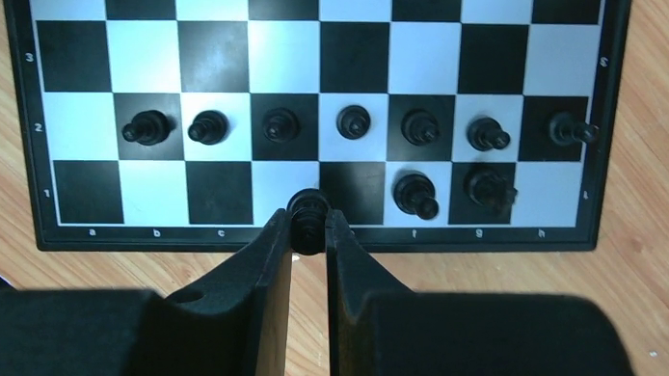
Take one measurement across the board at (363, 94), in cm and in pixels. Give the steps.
Actual size ≈ 27.5 cm
Edge pixels: (17, 94), (616, 94)
Apparent size = 616 - 17 = 599 px
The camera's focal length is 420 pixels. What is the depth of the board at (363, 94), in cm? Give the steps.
Depth = focal length * actual size / apparent size = 420 * 27.5 / 599 = 19.3 cm
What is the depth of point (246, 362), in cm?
6.1
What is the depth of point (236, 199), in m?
0.198
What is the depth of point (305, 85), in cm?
18.7
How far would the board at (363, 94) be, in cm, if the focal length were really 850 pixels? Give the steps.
Depth = focal length * actual size / apparent size = 850 * 27.5 / 599 = 39.0 cm
